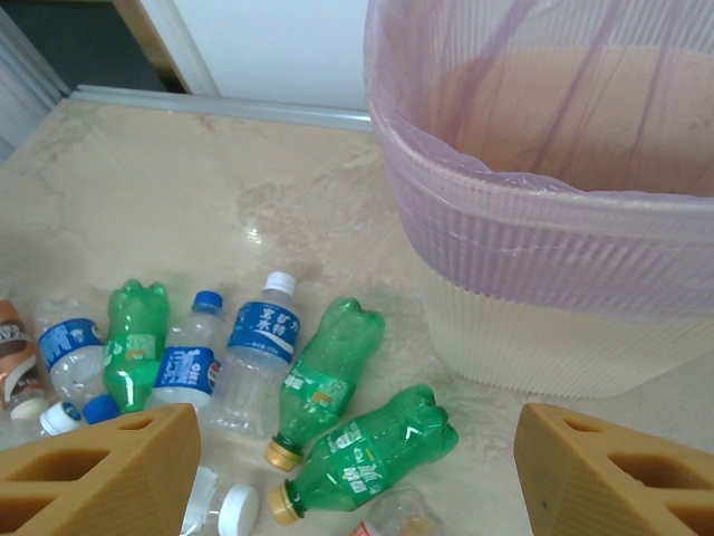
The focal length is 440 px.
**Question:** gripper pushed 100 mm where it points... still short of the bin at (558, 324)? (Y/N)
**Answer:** Y

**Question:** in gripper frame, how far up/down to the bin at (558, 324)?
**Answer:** down: 6.6 cm

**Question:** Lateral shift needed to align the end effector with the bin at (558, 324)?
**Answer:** right: 11.0 cm

